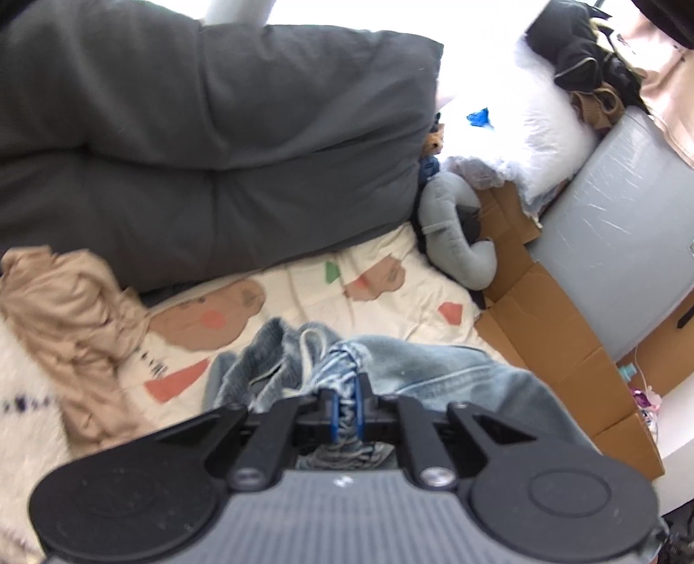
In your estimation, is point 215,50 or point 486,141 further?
point 486,141

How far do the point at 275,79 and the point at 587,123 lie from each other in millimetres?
785

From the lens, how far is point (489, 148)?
71.7 centimetres

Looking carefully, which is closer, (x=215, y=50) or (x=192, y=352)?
(x=215, y=50)

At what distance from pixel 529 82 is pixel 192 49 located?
76.7 cm

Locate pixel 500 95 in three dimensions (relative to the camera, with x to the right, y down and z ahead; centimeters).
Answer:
(41.9, -52.4, 70.1)

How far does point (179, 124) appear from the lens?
0.996ft

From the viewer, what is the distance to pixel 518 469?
55 millimetres

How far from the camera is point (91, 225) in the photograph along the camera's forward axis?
0.286m

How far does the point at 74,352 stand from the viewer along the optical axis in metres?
0.241

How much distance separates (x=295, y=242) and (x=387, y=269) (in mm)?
209

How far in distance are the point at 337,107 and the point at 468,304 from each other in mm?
505

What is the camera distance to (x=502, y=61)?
0.622 metres

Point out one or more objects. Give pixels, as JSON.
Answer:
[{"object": "jeans", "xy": [434, 369]}]

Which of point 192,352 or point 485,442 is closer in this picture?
point 485,442

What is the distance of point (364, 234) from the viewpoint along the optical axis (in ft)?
2.144

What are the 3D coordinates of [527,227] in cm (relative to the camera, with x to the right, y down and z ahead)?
(48.0, -15.2, 75.1)

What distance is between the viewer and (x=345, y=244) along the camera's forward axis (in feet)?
2.131
